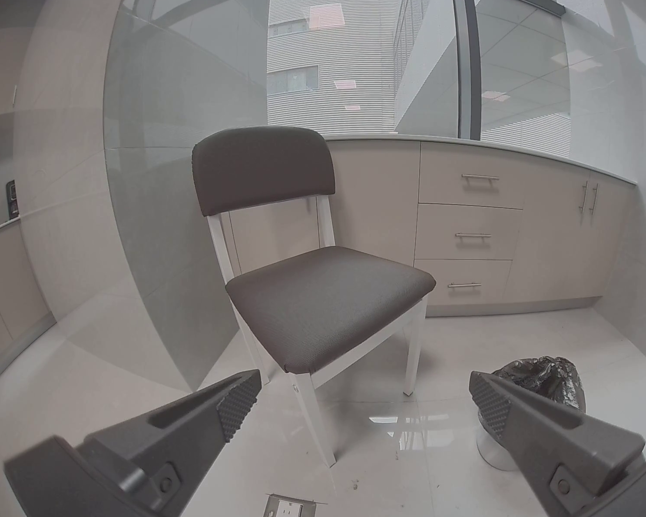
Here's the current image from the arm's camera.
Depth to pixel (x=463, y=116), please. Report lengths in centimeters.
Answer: 99.1 centimetres from the camera.
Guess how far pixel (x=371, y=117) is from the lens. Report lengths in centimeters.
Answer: Pixel (x=371, y=117) sits about 114.5 centimetres away.
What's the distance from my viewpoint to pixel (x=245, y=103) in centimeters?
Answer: Around 100.4 centimetres.
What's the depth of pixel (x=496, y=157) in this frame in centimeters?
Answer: I'd estimate 62.7 centimetres.
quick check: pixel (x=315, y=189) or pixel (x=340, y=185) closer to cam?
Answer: Pretty sure it's pixel (x=315, y=189).
